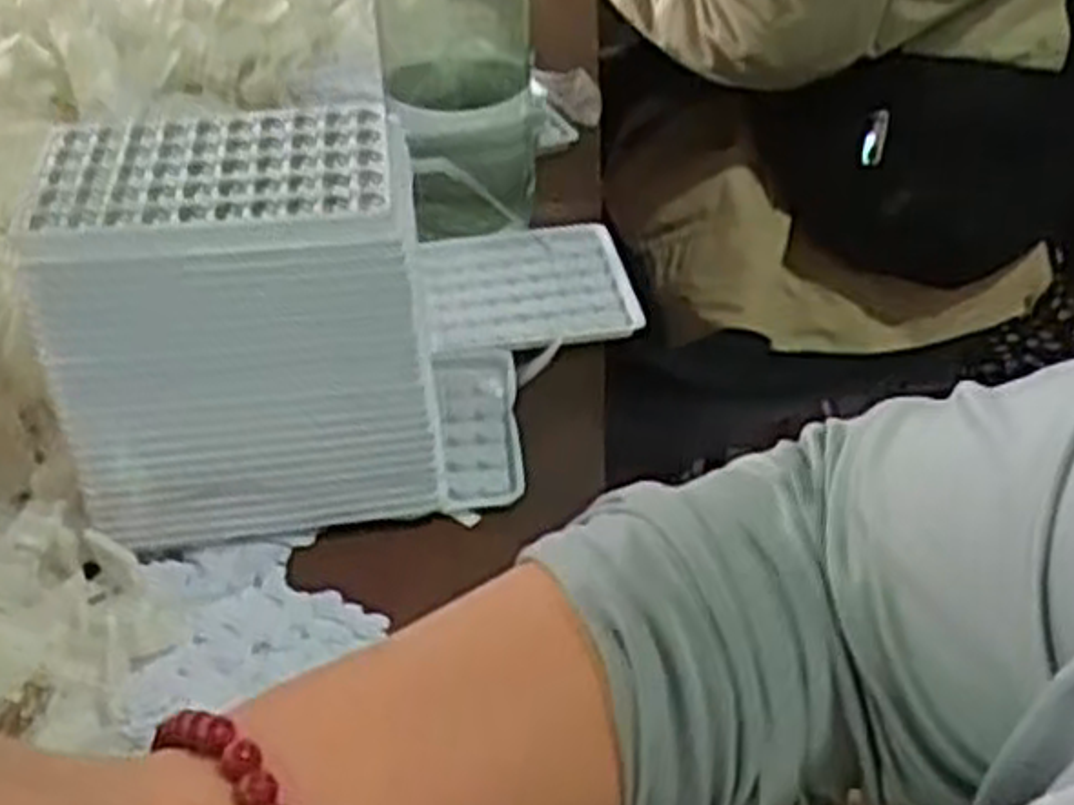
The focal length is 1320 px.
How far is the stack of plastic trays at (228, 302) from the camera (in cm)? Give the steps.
Endpoints: (220, 115), (220, 544)
Actual size: about 15.9 cm
Size in pixels = 544 - 115 = 429 px
Depth = focal length * actual size / size in pixels = 1320 * 15.9 / 429 = 48.9 cm
